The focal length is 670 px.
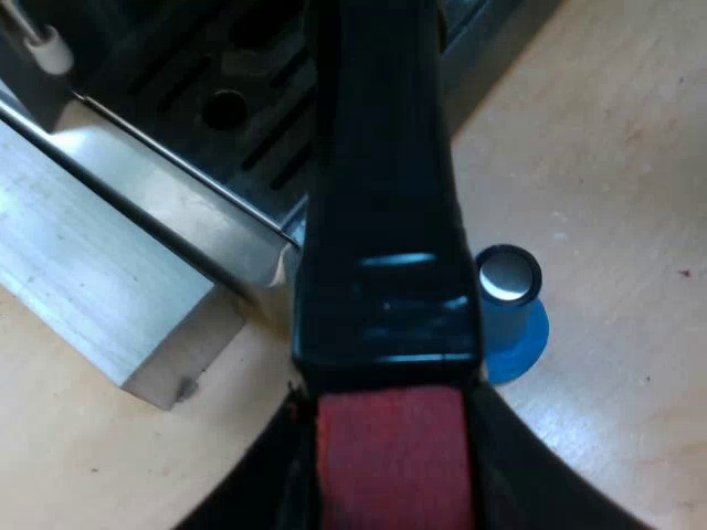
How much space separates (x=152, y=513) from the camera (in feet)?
0.91

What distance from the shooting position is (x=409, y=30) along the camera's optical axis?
114 mm

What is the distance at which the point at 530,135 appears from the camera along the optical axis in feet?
1.08

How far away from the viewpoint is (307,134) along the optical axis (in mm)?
272

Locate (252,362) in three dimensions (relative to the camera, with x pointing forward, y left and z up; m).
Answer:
(0.296, 0.049, -0.036)

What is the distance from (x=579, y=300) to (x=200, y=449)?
17.6 cm

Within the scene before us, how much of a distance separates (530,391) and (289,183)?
132mm

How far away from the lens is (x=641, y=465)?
0.27 m

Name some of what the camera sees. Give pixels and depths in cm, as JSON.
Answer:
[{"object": "drip tray", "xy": [238, 122], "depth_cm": 27.8}, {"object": "desk", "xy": [619, 165], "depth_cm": 31.9}, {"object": "handle", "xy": [381, 221], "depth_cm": 9.8}, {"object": "blue tamper", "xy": [510, 304], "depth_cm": 22.6}]

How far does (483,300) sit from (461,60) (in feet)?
0.38

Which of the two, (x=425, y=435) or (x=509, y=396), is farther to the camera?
(x=509, y=396)

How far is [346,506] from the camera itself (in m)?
0.08

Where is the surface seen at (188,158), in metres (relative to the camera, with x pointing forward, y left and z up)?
(0.271, 0.070, 0.050)

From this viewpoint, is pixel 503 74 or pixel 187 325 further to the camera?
pixel 503 74

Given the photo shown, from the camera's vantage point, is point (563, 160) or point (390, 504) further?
point (563, 160)

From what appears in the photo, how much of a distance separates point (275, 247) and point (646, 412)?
0.541ft

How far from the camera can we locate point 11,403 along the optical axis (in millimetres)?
297

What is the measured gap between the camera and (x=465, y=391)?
103 millimetres
